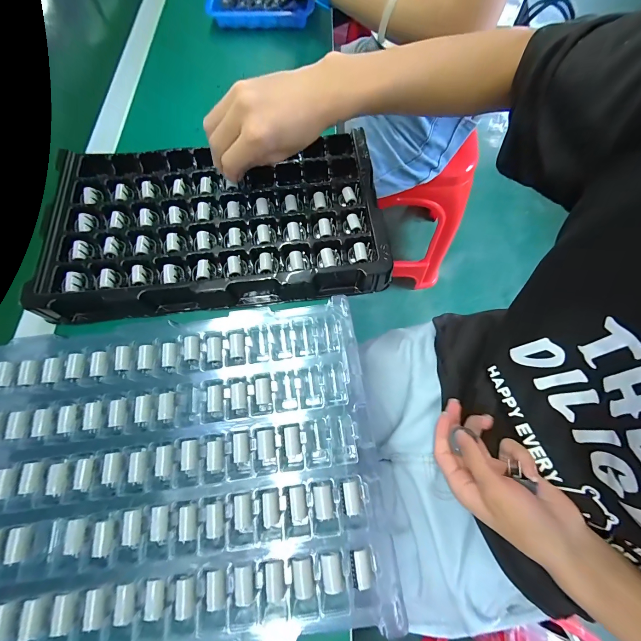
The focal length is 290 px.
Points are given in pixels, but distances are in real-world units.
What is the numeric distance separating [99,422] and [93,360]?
0.054 meters

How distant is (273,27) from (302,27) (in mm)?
49

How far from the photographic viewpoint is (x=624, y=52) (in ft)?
0.632

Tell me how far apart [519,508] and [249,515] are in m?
0.217

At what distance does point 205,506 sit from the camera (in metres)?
0.215

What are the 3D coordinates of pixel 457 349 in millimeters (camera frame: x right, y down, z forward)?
(171, 36, 367)

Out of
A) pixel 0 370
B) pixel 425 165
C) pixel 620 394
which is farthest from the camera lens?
pixel 425 165

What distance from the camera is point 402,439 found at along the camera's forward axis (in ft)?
1.201

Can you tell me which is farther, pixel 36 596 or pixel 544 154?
pixel 544 154

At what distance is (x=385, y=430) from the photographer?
0.403 m

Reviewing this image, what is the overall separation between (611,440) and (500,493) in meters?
0.094

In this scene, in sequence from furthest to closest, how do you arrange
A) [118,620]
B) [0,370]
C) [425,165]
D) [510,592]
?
[425,165] → [510,592] → [0,370] → [118,620]

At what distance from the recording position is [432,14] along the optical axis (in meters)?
0.371

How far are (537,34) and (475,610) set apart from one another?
22.60 inches

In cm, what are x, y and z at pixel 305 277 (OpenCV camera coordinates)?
(-1.5, -4.1, 28.7)

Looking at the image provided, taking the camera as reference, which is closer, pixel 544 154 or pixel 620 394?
pixel 620 394

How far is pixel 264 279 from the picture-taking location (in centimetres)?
29.2

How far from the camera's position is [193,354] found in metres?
0.257

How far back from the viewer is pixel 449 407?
1.076 feet

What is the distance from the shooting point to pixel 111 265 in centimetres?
30.4

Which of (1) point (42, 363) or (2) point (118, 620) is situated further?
(1) point (42, 363)

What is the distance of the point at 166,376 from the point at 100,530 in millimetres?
113

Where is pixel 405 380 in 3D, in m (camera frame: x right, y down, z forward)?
(0.115, 0.082, 0.398)
